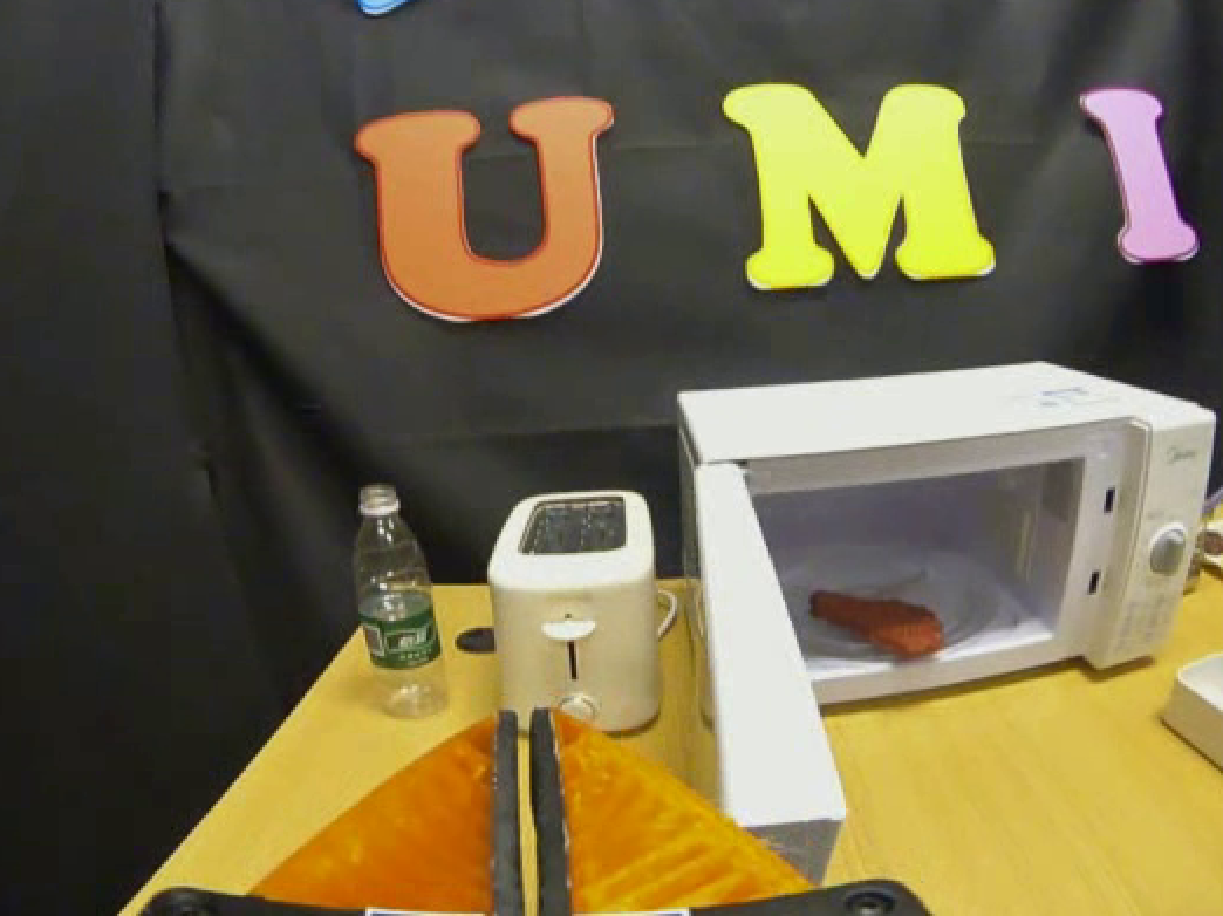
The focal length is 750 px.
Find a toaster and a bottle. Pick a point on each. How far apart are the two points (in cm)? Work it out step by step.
Toaster: pixel (572, 579), depth ≈ 47.5 cm
Bottle: pixel (385, 561), depth ≈ 51.8 cm
Offset in the image plane ≈ 13.2 cm
Depth offset = 51.8 − 47.5 = 4.3 cm
Distance = √(offset in the image plane² + depth offset²) = √(13.2² + 4.3²) = 13.9 cm
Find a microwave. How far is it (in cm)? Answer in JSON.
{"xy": [935, 514], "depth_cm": 63.7}
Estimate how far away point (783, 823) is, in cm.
12.5
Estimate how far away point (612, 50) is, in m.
0.823
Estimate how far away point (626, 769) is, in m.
0.113
